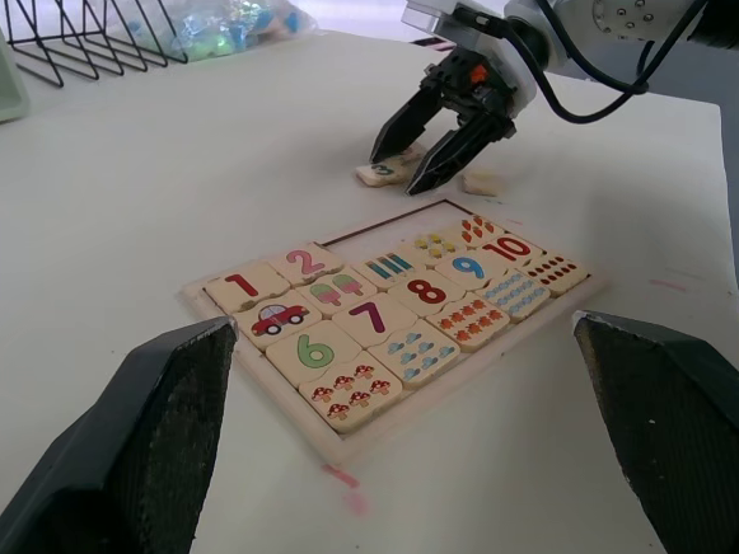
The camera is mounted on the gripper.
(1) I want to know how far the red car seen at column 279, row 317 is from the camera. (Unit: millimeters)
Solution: 231
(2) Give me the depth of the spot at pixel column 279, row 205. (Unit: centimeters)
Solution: 32.6
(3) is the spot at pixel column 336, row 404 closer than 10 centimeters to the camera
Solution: No
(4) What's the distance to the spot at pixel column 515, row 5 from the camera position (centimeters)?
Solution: 34.1
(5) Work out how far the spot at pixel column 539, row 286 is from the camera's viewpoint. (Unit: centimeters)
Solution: 27.2
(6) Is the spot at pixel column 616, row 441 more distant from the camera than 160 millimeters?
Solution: No
